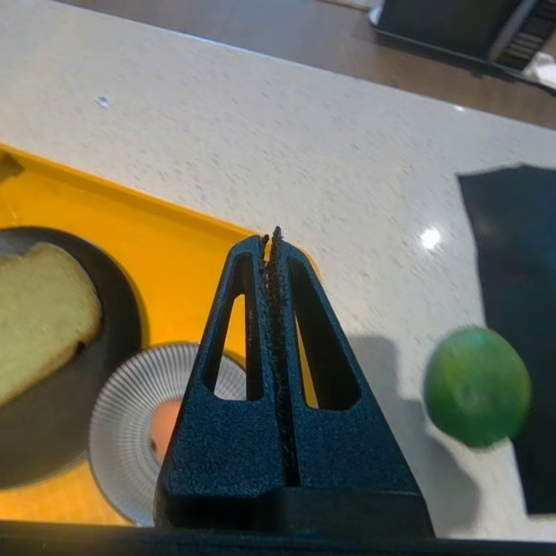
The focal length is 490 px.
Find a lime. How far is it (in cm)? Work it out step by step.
Location: (477, 381)
Endpoints: (454, 436), (503, 337)
Apparent size = √((503 - 454)² + (436 - 337)²) = 110 px
Actual size ≈ 7.5 cm
Distance = focal length · actual size / apparent size = 490 · 7.5 / 110 = 33.4 cm
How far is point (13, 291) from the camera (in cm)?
38.0
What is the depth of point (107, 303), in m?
0.386
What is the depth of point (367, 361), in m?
0.383
